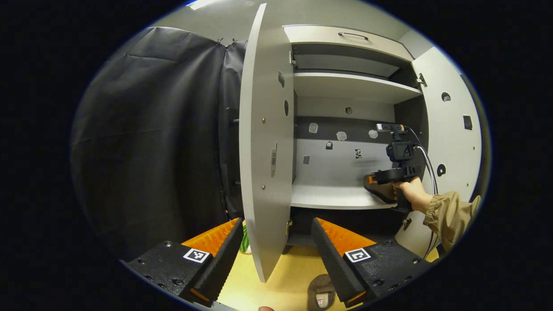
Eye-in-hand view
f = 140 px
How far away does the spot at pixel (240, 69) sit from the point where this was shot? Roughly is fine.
Looks like 27 in.
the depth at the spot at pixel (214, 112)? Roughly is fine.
It's about 27 in away.
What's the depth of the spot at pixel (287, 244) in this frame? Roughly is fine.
Close to 17 in.
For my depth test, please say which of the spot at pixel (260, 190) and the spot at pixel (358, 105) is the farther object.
The spot at pixel (358, 105) sits farther back.
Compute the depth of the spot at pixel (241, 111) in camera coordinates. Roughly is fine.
About 6 in.
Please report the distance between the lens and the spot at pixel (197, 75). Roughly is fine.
Around 21 in.
